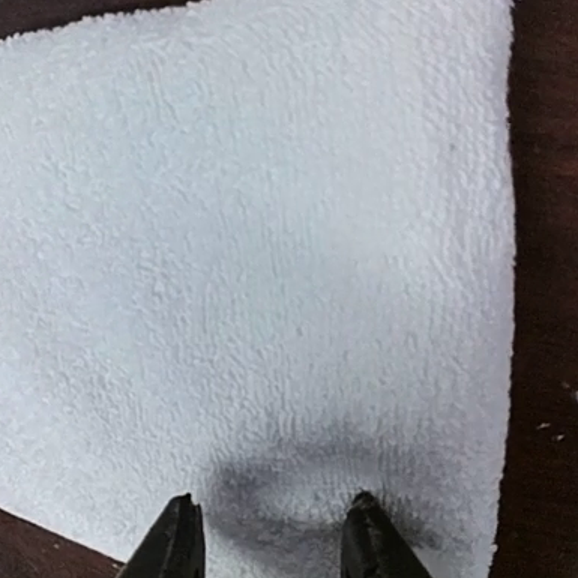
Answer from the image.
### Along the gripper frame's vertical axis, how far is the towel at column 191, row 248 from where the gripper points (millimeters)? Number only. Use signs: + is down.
-51

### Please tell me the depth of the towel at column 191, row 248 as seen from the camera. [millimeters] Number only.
89

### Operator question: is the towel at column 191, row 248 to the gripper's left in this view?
Yes

